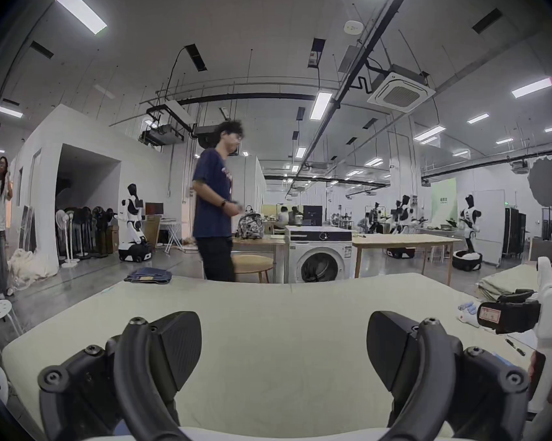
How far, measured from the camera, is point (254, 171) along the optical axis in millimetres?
6552

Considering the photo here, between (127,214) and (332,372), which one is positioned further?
(127,214)

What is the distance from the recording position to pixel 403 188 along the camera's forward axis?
5.749 metres

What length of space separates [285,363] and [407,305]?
0.662 metres

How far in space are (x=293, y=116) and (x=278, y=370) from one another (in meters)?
8.365

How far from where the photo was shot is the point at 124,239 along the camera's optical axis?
145.91 inches

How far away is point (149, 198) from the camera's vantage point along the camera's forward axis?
492.9 cm

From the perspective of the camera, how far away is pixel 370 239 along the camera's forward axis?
5.962 ft

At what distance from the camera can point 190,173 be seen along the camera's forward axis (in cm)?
611.4

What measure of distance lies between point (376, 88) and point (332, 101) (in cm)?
136.0

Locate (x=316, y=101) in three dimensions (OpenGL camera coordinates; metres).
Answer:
(0.847, 2.559, -3.395)

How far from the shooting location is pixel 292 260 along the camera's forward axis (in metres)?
1.595

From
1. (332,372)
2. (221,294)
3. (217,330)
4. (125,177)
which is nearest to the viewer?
(332,372)

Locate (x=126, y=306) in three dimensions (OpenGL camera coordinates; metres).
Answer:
(-0.652, -0.365, -0.571)

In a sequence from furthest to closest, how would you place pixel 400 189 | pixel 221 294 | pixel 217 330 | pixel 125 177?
pixel 400 189
pixel 125 177
pixel 221 294
pixel 217 330

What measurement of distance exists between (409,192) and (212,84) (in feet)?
25.500

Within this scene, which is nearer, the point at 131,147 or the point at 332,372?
the point at 332,372

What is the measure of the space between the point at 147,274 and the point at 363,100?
7511 mm

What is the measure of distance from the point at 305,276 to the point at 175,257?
324.2 centimetres

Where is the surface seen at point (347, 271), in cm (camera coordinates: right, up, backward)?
(67.4, -48.0, -162.1)

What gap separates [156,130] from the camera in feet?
14.530

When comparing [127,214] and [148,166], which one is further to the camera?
[148,166]

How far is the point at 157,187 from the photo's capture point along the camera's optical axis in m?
5.310
